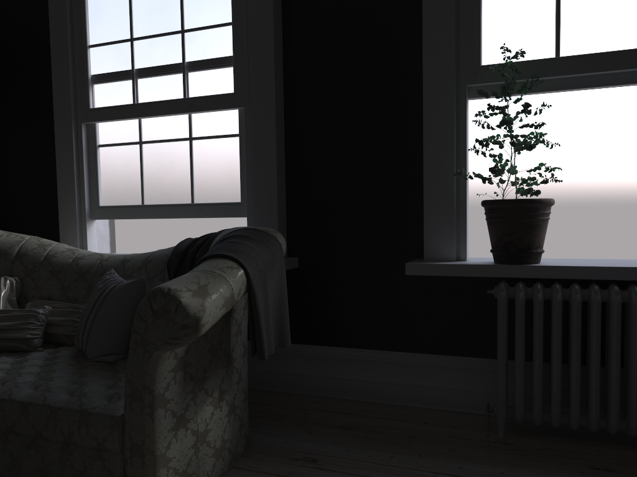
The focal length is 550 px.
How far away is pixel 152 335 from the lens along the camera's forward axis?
2050mm

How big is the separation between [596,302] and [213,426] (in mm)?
1897

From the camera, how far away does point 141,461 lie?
6.92 ft

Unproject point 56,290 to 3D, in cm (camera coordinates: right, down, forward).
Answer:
(-165, 26, 348)

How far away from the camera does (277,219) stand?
139 inches

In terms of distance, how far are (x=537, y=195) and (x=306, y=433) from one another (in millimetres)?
1752

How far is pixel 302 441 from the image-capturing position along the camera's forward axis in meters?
2.90

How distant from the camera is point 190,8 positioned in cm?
372

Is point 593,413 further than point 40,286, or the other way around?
point 40,286

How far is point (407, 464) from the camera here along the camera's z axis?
103 inches

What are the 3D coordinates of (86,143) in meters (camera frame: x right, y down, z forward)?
(-1.74, -0.79, 4.13)

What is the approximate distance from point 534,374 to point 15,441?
2450 mm

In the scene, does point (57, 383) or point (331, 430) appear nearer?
point (57, 383)

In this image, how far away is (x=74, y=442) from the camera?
2.25 meters

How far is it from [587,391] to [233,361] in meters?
1.84

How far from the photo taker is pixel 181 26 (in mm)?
3744

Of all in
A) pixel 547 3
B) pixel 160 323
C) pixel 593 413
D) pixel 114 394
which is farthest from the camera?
pixel 547 3

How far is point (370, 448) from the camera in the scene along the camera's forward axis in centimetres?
280

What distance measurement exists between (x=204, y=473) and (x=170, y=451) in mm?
290

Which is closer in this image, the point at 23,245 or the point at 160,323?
the point at 160,323

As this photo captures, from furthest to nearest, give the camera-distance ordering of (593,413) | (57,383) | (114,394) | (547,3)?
(547,3) → (593,413) → (57,383) → (114,394)

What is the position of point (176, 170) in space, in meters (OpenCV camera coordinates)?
(-1.01, -0.56, 3.91)

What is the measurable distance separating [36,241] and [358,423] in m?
2.45
